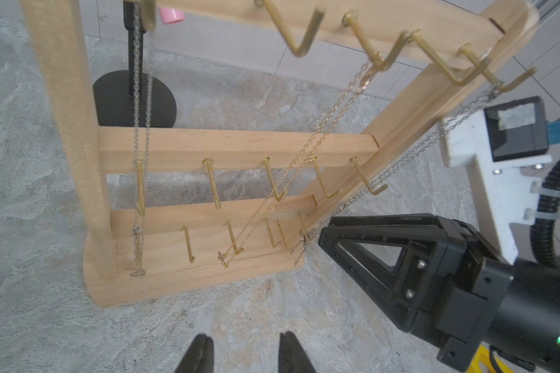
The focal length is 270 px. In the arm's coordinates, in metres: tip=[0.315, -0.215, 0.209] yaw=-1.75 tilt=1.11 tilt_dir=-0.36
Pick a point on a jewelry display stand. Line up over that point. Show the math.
Jewelry display stand: at (70, 101)
Going straight down, the gripper lands at: (173, 371)
Offset right in the picture ≈ -0.074 m
Offset up in the picture ≈ 0.066 m
Picture right, in the arm's axes = (cos(yaw), sin(yaw)) = (cos(-1.75), sin(-1.75)) = (-0.178, -0.984)
Picture up, in the arm's axes = (-sin(yaw), cos(yaw)) = (0.984, -0.178)
Move = offset right × picture right + offset up × picture up = -0.074 × (-0.178, -0.984) + 0.066 × (0.984, -0.178) = (0.078, 0.061) m
New position = tip + move = (0.315, -0.215) + (0.078, 0.061) = (0.393, -0.154) m
Length of the move = √(0.078² + 0.061²) = 0.099 m
Lined up to begin with (within 0.02 m)? 0.099 ≥ 0.02, so no
